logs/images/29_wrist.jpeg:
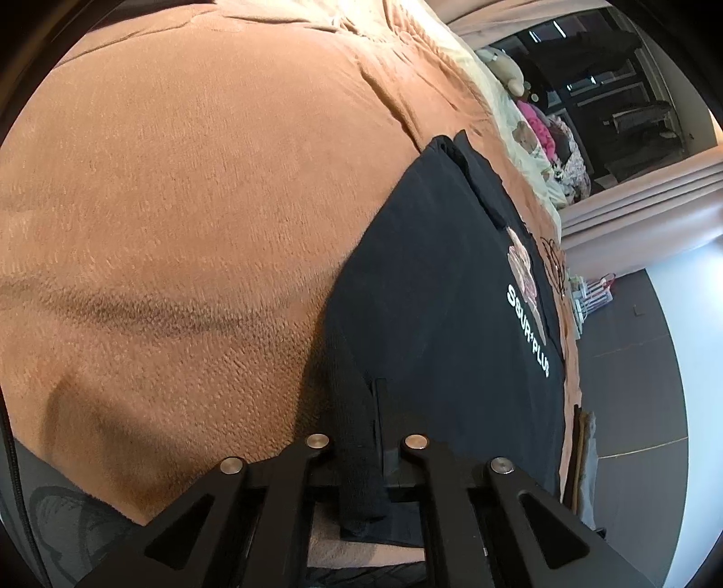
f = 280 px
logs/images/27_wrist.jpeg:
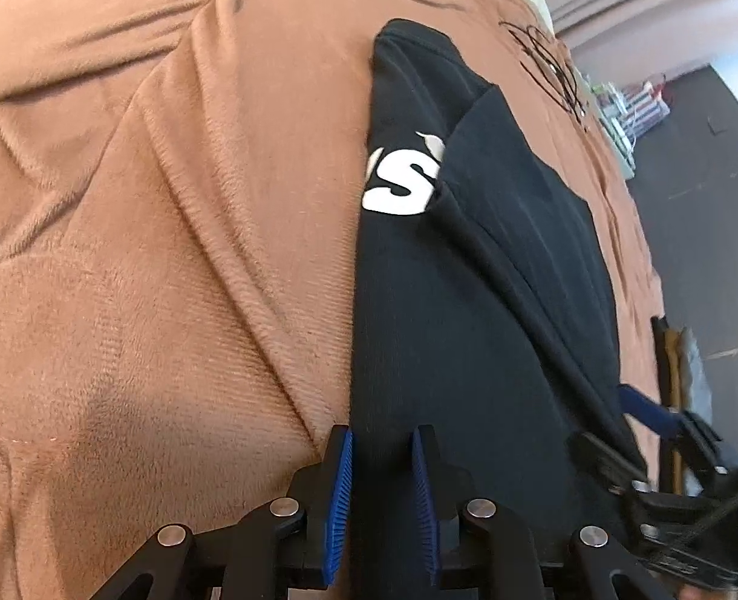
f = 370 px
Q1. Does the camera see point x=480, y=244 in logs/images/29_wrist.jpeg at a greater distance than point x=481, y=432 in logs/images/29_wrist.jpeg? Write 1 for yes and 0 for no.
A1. 1

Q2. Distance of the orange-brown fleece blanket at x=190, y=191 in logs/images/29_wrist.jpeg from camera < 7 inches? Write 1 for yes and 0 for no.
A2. 1

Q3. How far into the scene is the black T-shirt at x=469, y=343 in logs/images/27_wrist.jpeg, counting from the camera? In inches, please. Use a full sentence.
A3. The black T-shirt at x=469, y=343 in logs/images/27_wrist.jpeg has a depth from the camera of 5.3 inches.

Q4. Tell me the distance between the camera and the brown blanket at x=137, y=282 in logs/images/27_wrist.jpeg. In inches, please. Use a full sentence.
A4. The depth at the brown blanket at x=137, y=282 in logs/images/27_wrist.jpeg is 3.2 inches.

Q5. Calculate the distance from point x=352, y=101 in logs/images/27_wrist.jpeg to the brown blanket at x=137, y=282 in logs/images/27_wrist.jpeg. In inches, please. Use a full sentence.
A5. distance from point x=352, y=101 in logs/images/27_wrist.jpeg to the brown blanket at x=137, y=282 in logs/images/27_wrist.jpeg is roughly 4.8 inches

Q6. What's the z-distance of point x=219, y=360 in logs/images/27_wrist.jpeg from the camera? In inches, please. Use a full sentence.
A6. Point x=219, y=360 in logs/images/27_wrist.jpeg is at a depth of 3.6 inches.

